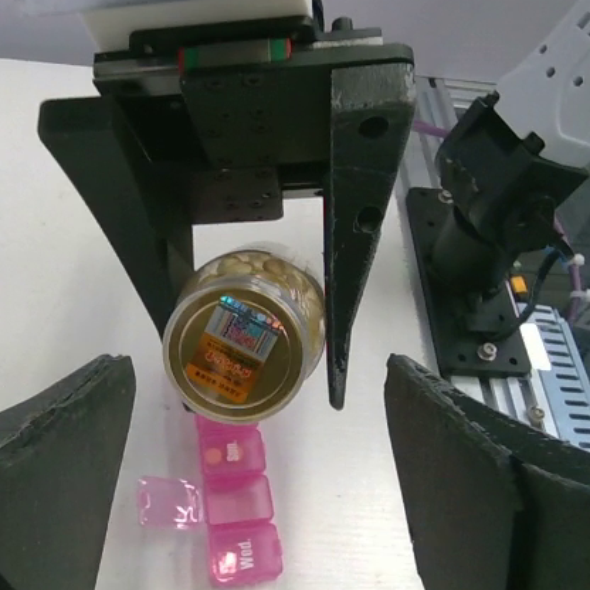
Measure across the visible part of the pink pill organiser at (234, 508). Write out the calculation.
Actual span ≈ 7.6 cm
Opposite edges: (139, 514), (269, 492)
Span in the image = √((269 - 139)² + (514 - 492)²) = 132 px
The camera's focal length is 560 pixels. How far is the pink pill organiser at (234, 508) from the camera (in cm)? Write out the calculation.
Depth = focal length · actual span / span in the image = 560 · 7.6 / 132 = 32.2 cm
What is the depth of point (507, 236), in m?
0.37
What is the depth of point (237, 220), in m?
0.23
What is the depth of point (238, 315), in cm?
14.9
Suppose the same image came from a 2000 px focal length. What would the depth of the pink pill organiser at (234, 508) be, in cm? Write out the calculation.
Depth = focal length · actual span / span in the image = 2000 · 7.6 / 132 = 115.2 cm
